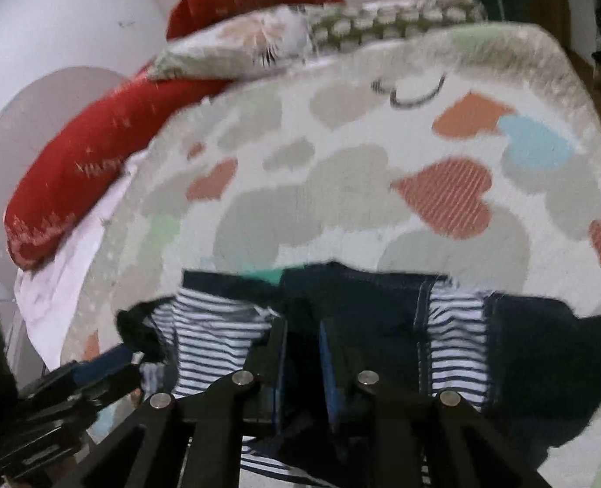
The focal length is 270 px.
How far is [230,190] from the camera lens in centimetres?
32.7

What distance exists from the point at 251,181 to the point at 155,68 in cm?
54.8

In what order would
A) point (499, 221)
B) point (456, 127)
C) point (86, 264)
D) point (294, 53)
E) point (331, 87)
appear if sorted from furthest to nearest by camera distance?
point (294, 53), point (86, 264), point (331, 87), point (456, 127), point (499, 221)

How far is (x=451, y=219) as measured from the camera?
0.192 metres

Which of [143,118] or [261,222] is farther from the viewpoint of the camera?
[143,118]

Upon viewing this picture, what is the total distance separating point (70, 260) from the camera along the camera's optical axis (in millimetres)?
500

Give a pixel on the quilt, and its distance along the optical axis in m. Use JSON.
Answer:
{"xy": [350, 181], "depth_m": 0.254}

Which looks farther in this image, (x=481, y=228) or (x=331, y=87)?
(x=331, y=87)

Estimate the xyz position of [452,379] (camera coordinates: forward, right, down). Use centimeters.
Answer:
(11.5, 8.2, 7.2)

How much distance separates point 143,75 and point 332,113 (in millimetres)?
622

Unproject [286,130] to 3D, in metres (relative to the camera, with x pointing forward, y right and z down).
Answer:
(0.355, -0.020, -0.160)

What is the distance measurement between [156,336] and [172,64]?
66.7 centimetres

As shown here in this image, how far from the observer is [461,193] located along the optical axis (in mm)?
198

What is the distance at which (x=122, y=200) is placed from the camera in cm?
46.3

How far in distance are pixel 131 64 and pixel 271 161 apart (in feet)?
6.337

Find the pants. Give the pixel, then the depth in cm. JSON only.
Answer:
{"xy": [372, 313], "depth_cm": 15.1}

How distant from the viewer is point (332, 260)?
0.212 meters

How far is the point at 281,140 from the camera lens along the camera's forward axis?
346mm

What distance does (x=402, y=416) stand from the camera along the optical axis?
2.25 inches
